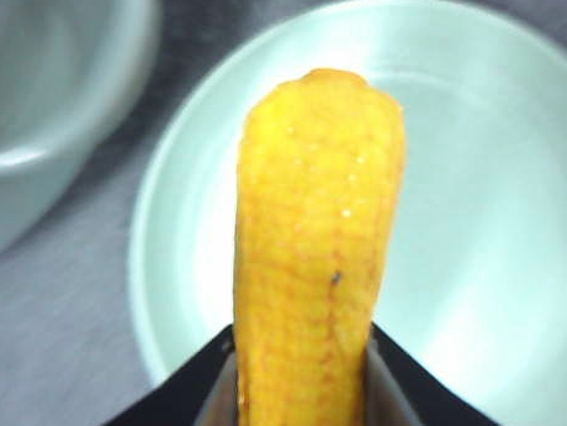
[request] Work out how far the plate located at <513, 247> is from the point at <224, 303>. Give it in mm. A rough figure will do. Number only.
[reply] 125
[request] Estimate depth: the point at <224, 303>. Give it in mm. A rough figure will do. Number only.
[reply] 234
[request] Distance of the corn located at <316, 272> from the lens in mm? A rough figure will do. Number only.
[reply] 102
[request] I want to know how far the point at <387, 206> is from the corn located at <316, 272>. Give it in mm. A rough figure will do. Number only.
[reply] 19
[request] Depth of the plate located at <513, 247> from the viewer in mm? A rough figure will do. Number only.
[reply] 235
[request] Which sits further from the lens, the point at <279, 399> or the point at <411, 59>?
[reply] point at <411, 59>
